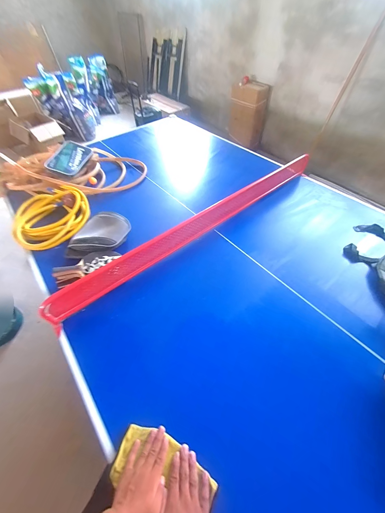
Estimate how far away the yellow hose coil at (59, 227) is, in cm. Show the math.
Endpoints: (13, 218), (89, 218)
True size ≈ 38.1 cm
Apparent size = 89 − 13 = 76 px
Focal length ≈ 210 px
Distance = focal length × true size / apparent size = 210 × 38.1 / 76 = 105.3 cm
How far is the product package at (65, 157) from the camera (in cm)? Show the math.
Endpoints: (83, 145), (56, 174)
True size ≈ 24.2 cm
Apparent size = √((83 − 56)² + (174 − 145)²) = 40 px
Distance = focal length × true size / apparent size = 210 × 24.2 / 40 = 127.0 cm
